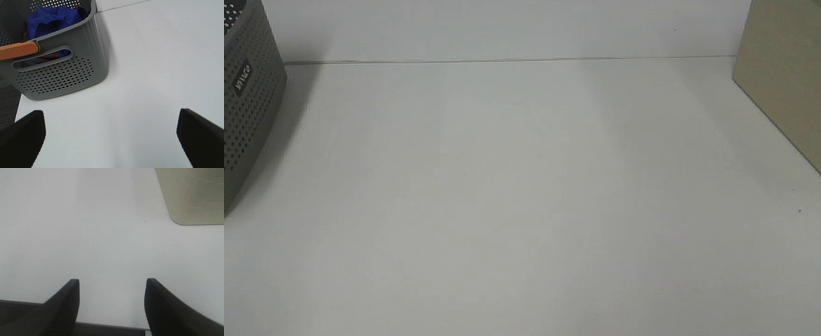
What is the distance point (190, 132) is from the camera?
10.5 cm

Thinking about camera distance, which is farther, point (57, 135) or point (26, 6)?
point (26, 6)

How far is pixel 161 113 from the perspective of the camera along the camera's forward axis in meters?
0.38

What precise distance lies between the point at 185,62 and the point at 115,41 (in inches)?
8.91

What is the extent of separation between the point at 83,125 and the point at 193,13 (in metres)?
0.51

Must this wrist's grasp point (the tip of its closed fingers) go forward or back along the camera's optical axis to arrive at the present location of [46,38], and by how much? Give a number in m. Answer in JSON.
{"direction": "forward", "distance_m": 0.181}

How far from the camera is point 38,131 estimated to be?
10.9 cm

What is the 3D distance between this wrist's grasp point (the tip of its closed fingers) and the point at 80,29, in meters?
0.24

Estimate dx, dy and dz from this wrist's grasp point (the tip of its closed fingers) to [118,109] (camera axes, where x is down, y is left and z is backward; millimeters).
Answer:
(45, -17, -285)

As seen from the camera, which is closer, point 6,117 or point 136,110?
point 136,110

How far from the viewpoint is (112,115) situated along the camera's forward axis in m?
0.40

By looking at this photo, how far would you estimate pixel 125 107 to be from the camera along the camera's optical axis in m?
0.41

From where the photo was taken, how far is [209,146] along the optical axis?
0.09 meters

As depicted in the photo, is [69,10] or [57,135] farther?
[69,10]

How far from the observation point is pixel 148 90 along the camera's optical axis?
425 millimetres

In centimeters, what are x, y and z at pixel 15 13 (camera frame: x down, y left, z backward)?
(-20.6, 31.3, -57.2)

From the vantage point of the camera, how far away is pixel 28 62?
0.46 m

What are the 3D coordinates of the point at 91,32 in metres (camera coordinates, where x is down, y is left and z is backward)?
(-0.086, 0.039, -0.339)

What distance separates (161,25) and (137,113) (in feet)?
1.10

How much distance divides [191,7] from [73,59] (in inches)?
19.02

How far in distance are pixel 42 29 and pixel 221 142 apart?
51.6 centimetres

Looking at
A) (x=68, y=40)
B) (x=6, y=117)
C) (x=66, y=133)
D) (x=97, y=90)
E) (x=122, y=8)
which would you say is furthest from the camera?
(x=6, y=117)

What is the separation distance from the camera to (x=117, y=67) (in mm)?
491

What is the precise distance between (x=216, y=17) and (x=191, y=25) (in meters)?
0.09

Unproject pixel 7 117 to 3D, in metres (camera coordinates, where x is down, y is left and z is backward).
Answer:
(0.317, 0.803, -1.346)

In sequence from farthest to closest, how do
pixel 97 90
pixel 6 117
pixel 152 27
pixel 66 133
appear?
pixel 6 117 → pixel 152 27 → pixel 97 90 → pixel 66 133

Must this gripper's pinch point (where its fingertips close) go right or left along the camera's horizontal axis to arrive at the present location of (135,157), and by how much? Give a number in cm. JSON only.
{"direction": "right", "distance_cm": 4.5}
